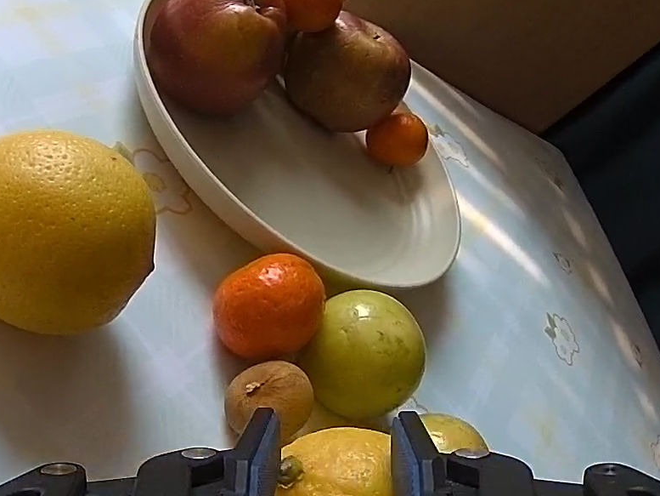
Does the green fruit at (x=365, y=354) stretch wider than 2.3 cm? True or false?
True.
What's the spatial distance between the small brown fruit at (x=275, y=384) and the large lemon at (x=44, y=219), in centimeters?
9.0 cm.
